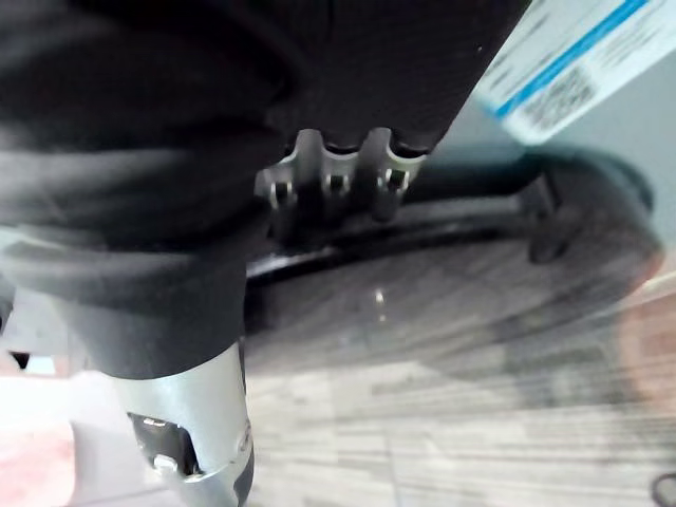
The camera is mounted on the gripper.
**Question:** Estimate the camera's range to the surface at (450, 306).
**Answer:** 6.6 in.

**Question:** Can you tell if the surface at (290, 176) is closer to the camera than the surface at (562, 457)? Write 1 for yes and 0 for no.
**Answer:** 1

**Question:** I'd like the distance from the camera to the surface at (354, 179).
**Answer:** 4.3 in.

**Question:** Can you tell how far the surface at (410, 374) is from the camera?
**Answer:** 28.0 in.

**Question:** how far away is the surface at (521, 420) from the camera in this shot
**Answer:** 20.3 in.

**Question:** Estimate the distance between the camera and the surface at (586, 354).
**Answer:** 17.9 in.

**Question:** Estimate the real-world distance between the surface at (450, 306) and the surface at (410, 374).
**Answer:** 23.6 in.

